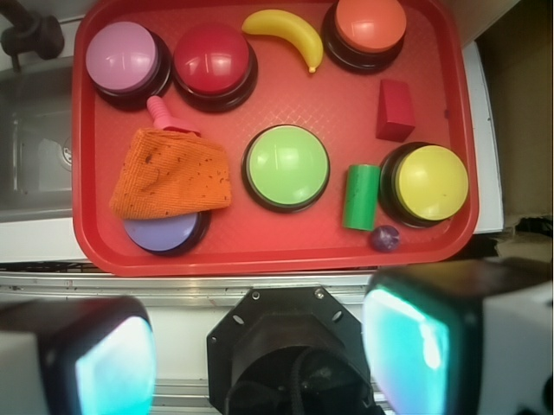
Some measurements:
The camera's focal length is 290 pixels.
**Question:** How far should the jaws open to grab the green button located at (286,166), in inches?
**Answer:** 3 inches

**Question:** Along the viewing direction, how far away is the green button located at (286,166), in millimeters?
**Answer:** 266 millimeters

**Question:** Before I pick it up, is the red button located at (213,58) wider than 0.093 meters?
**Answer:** no

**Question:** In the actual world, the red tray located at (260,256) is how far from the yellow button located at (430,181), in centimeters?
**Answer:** 18 centimeters

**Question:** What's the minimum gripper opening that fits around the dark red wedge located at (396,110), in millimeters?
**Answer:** 34 millimeters

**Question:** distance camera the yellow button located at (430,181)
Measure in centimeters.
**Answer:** 26 centimeters

